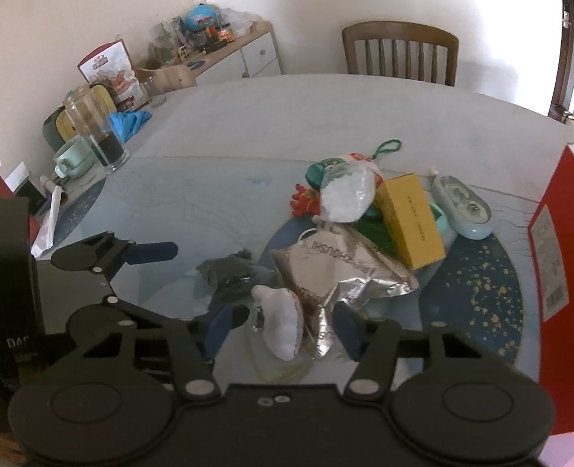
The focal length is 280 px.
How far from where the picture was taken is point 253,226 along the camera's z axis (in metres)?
0.285

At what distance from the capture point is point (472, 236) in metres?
0.217

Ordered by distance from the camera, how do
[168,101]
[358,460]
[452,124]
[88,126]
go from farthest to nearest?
1. [168,101]
2. [88,126]
3. [452,124]
4. [358,460]

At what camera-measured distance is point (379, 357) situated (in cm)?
6.9

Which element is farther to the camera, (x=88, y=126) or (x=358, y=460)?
(x=88, y=126)

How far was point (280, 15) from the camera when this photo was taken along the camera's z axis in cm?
93.8

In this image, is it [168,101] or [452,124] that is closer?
[452,124]

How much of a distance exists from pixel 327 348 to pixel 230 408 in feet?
0.493

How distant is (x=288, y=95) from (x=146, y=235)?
351 mm

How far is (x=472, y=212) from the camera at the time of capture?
0.222m

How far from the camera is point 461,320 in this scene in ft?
0.592

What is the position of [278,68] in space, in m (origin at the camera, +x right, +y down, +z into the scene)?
(-0.036, -0.758, 1.123)

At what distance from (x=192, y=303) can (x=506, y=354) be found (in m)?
0.276

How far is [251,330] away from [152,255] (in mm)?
117

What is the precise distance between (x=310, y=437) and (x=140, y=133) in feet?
2.150

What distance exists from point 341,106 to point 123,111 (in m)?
0.615

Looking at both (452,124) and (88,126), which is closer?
(452,124)

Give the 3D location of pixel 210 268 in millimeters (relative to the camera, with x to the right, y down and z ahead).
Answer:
(-66, 30, 234)

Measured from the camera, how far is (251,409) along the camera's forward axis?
4.9cm

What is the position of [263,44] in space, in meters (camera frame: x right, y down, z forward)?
(-0.096, -0.784, 0.957)

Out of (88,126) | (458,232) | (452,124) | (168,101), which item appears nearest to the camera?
(458,232)

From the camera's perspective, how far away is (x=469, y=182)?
0.870 feet

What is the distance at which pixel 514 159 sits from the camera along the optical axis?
274 mm
